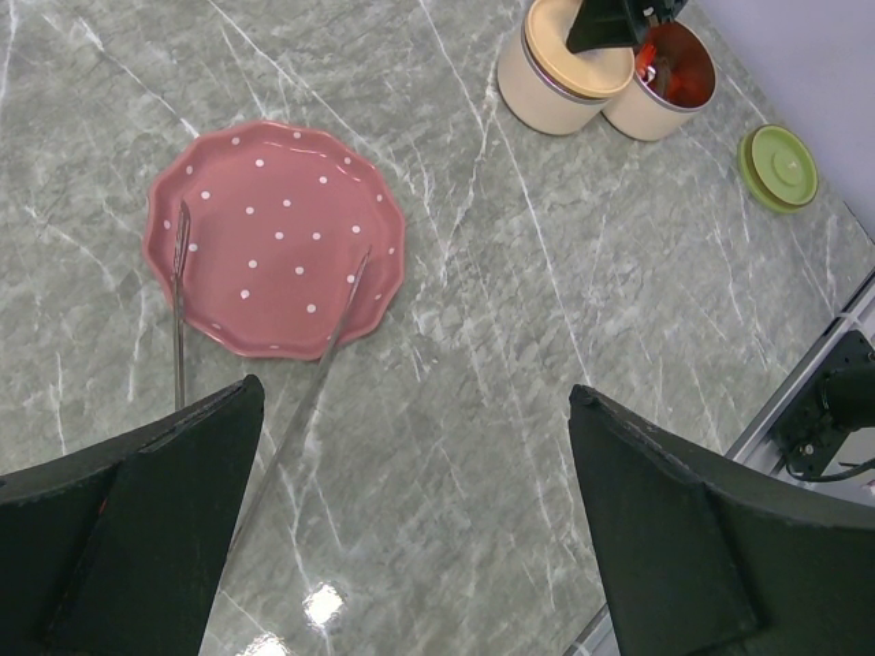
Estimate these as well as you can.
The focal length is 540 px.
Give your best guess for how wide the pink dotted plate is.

19 centimeters

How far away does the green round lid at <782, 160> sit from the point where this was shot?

64 centimeters

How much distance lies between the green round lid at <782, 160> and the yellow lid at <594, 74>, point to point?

31 centimeters

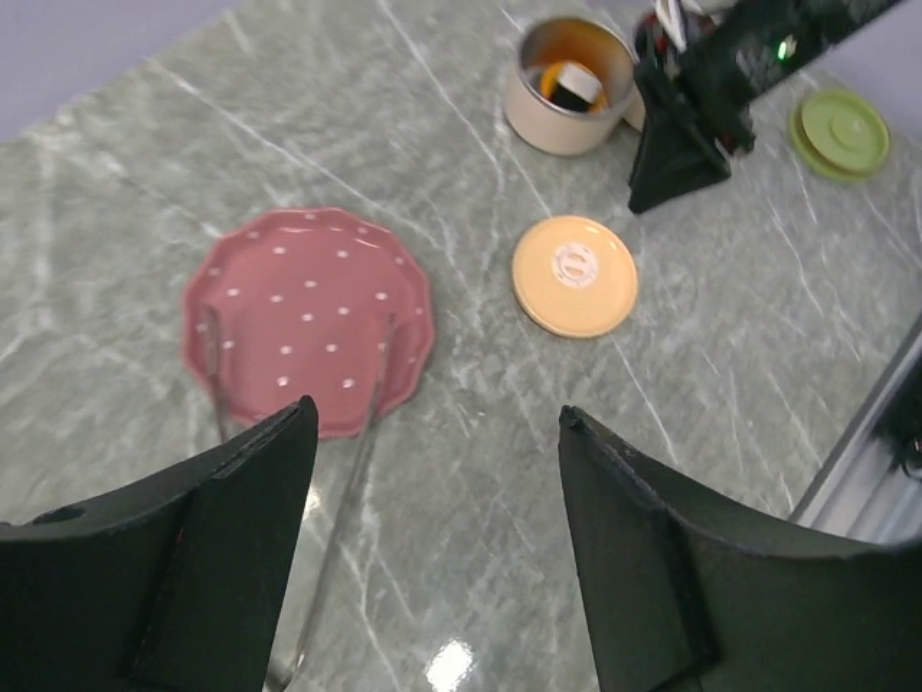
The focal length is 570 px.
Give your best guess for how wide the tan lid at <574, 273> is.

12 centimeters

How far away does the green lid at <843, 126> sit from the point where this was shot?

61 centimeters

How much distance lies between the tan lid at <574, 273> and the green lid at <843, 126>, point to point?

38 centimeters

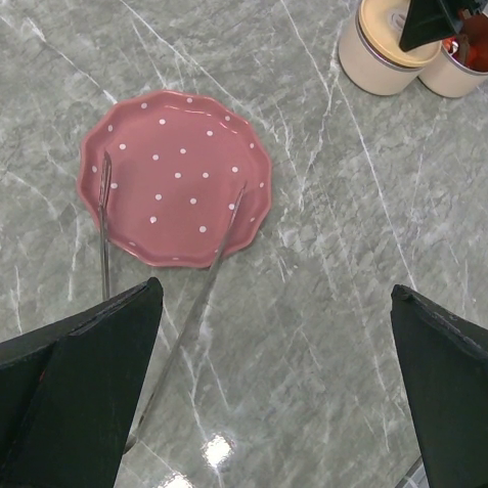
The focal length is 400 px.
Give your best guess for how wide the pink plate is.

19 centimeters

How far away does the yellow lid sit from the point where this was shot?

49 centimeters

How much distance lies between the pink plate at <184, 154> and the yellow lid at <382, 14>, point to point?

30 centimeters

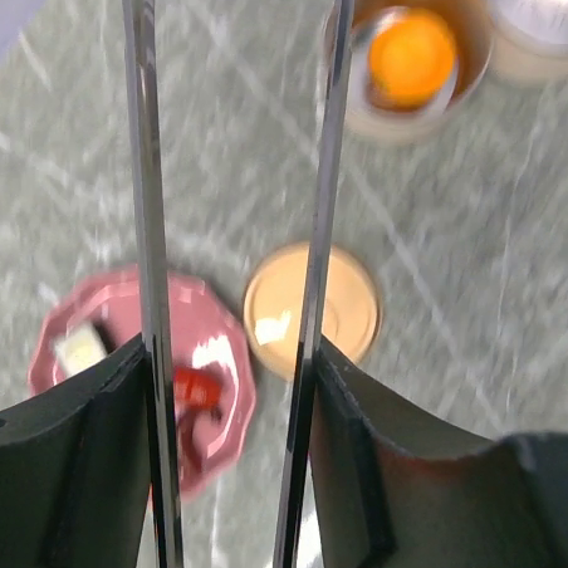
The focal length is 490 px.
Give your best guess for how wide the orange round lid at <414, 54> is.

7 centimeters

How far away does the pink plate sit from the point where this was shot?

41 centimeters

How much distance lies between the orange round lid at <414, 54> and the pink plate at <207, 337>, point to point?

27 centimeters

